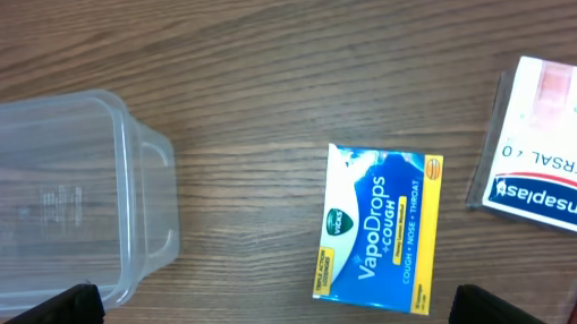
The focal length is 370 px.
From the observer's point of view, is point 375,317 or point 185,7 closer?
point 375,317

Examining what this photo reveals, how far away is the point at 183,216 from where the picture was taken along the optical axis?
30.9 cm

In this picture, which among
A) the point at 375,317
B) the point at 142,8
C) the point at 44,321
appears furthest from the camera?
the point at 142,8

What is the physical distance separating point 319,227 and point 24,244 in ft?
0.883

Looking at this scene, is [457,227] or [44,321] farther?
[457,227]

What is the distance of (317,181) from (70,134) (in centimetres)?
23.0

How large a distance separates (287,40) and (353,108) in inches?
3.20

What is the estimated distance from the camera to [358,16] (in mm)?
311

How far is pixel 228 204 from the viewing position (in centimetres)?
30.6

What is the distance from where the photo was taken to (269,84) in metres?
0.313

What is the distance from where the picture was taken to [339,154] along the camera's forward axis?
0.891 feet

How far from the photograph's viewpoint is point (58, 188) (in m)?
0.324

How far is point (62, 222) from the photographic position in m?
0.320

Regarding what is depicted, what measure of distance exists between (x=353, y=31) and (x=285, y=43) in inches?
2.26

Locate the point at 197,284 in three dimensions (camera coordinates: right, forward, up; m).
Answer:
(-0.076, 0.301, -0.103)

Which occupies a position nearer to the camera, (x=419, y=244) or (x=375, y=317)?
(x=419, y=244)

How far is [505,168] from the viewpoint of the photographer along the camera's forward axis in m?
0.252

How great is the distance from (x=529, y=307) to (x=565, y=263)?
0.135ft

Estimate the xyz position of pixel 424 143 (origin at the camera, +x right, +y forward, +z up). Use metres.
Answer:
(0.106, 0.294, 0.015)

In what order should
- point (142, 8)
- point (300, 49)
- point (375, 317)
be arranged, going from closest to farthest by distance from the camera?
point (375, 317) < point (300, 49) < point (142, 8)

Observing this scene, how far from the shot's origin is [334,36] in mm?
312

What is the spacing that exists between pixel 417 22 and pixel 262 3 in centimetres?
13.1

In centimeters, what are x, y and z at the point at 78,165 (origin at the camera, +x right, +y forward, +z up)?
(-19.1, 32.4, -0.4)
